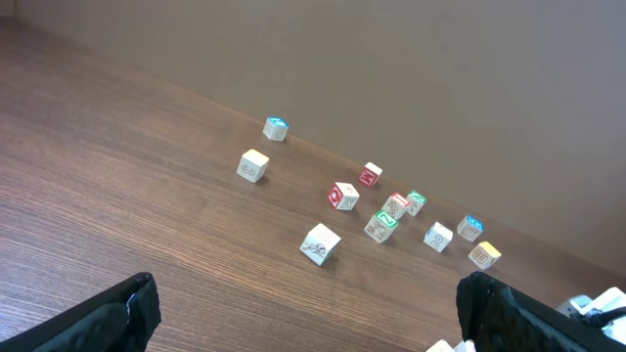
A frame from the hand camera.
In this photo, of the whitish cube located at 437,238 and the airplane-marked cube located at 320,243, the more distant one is the whitish cube.
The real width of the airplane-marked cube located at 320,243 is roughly 0.033 metres.
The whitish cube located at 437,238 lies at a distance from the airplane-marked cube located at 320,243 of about 0.227 metres.
